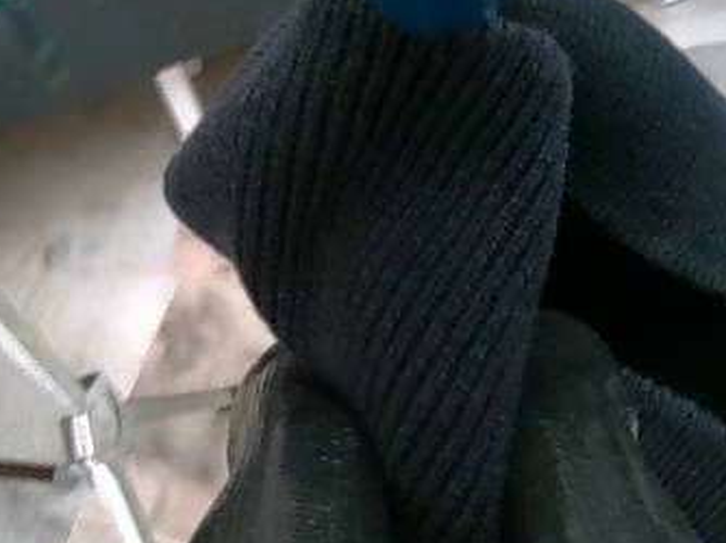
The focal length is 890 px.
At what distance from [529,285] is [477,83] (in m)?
0.01

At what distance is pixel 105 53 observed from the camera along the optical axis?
1.01 metres

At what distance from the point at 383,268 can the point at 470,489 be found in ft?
0.06

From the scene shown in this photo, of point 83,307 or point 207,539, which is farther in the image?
point 83,307

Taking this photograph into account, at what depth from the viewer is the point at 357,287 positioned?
0.227 feet

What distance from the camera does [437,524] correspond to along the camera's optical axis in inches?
2.46

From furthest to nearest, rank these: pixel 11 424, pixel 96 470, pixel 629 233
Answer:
pixel 11 424, pixel 96 470, pixel 629 233

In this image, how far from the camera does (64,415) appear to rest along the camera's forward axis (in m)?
0.62

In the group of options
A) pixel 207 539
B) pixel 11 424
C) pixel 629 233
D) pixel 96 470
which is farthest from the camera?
pixel 11 424

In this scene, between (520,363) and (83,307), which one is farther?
(83,307)

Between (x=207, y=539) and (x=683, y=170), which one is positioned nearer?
(x=207, y=539)

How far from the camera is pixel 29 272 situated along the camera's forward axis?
46.89 inches

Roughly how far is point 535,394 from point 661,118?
1.82 inches

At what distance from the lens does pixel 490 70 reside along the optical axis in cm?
6.5

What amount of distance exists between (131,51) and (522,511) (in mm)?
1030

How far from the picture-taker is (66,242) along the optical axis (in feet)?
3.97

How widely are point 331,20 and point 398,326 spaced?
0.02 m

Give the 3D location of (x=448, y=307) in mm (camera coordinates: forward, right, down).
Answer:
(65, 6, 3)

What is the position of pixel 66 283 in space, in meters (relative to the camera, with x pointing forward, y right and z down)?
(1.159, -0.393, 0.016)

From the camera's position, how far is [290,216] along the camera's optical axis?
72 millimetres

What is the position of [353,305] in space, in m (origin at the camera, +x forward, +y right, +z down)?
(0.069, -0.001, 0.003)

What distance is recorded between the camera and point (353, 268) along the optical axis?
0.228 feet
